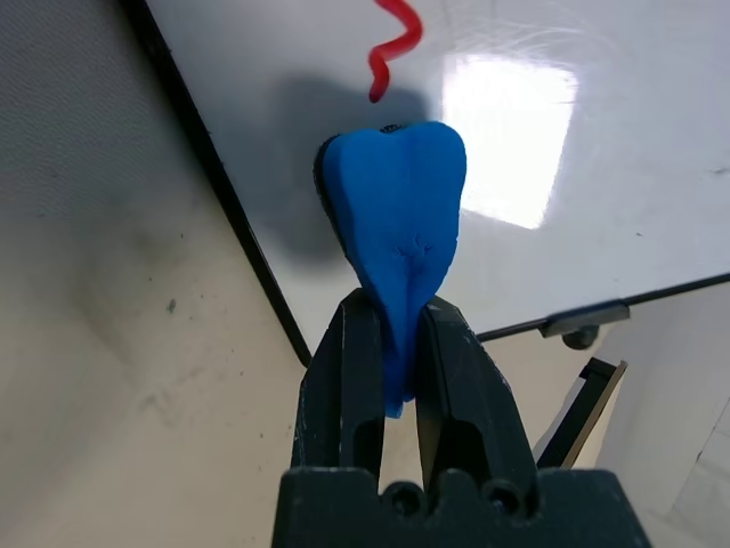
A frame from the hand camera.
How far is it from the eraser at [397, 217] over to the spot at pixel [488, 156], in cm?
Roughly 4.4 cm.
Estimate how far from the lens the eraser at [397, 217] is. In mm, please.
Roughly 102 mm.
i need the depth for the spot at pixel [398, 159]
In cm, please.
Roughly 9.7 cm.
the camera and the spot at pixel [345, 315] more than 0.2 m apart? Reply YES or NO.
NO.
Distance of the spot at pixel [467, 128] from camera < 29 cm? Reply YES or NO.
YES.
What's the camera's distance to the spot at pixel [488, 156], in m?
Roughly 0.128 m.
